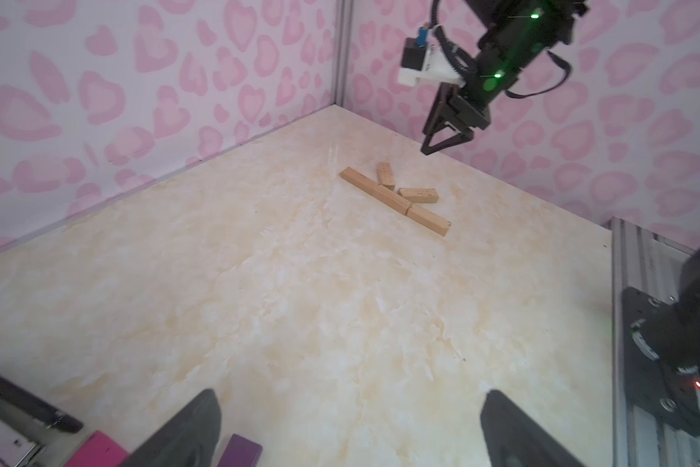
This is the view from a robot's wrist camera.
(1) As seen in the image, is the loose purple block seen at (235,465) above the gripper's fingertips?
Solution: no
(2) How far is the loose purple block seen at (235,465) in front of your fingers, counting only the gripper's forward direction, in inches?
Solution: 2.8
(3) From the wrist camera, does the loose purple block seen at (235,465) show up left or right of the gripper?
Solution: left
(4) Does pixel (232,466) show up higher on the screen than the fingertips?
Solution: no
